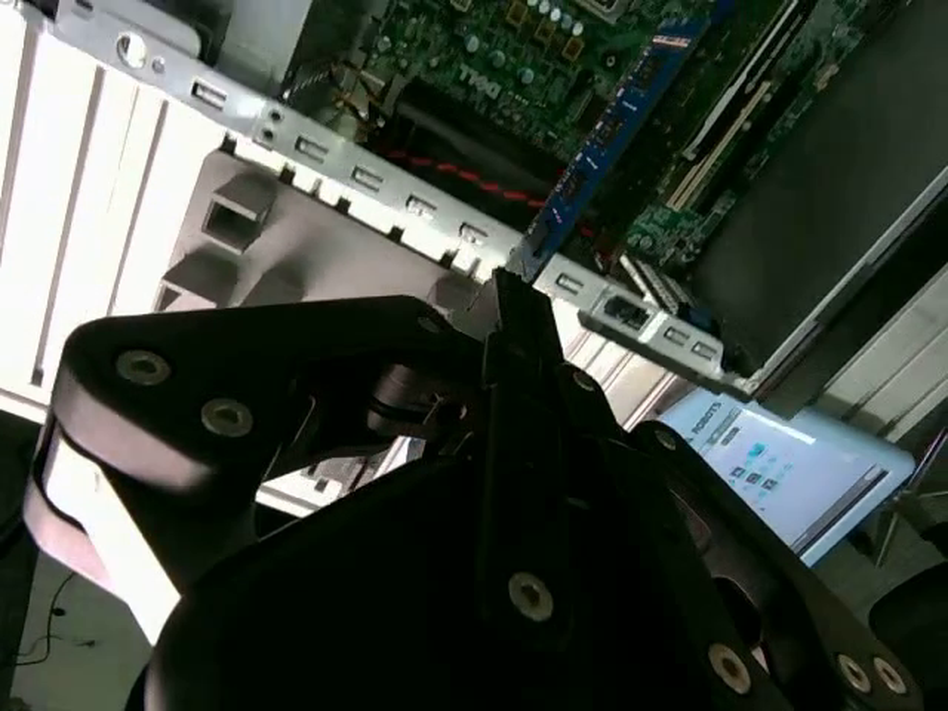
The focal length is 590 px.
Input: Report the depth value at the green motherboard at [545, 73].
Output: I'd estimate 0.339 m.
